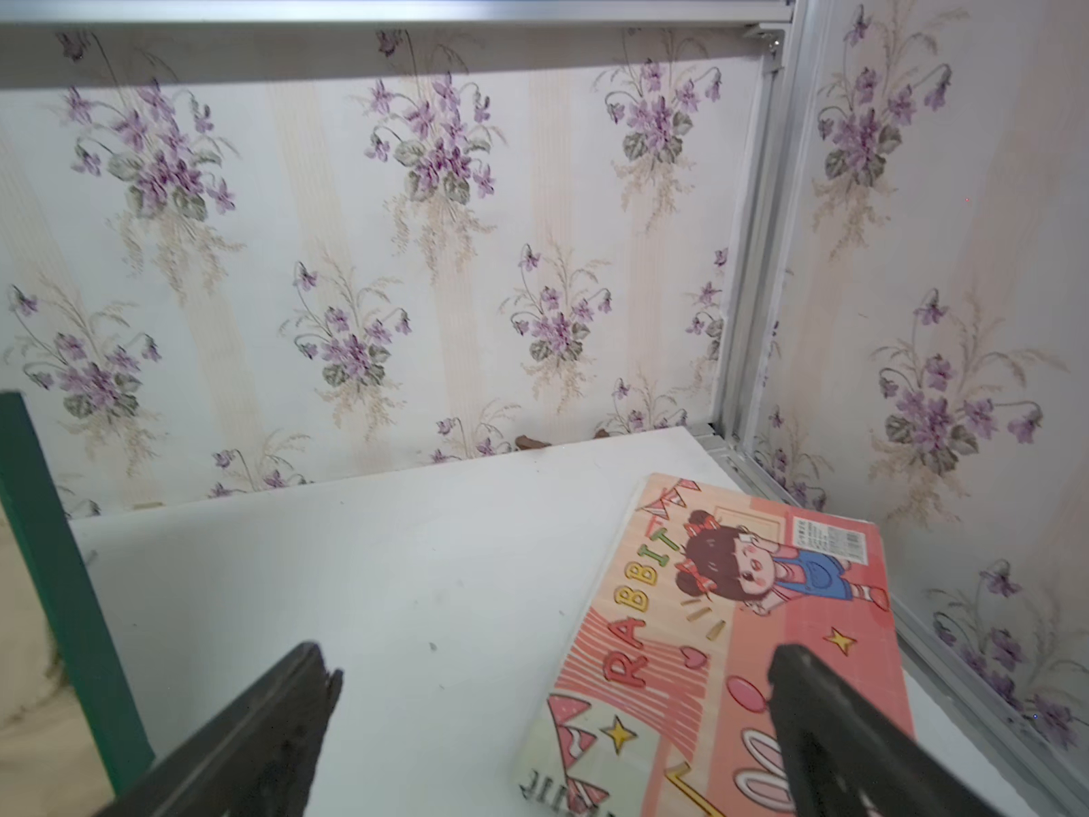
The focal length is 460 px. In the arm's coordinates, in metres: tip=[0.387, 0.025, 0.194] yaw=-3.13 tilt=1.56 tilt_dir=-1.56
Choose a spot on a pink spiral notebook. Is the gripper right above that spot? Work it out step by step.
Pink spiral notebook: pixel (734, 574)
Where the gripper would land: below the image
Offset right in the image ≈ 0.135 m
Offset up in the image ≈ 0.193 m
Image right, in the arm's axes = (cos(yaw), sin(yaw)) = (cos(-3.13), sin(-3.13)) = (-1.000, -0.012)
Image up, in the arm's axes = (-sin(yaw), cos(yaw)) = (0.012, -1.000)
Move = offset right × image right + offset up × image up = 0.135 × (-1.000, -0.012) + 0.193 × (0.012, -1.000) = (-0.133, -0.195) m
Goal = tip + move = (0.387, 0.025) + (-0.133, -0.195) = (0.254, -0.170) m
Length of the move = √((-0.133)² + (-0.195)²) = 0.236 m
Lined up (within 0.02 m)? 0.236 ≥ 0.02, so no
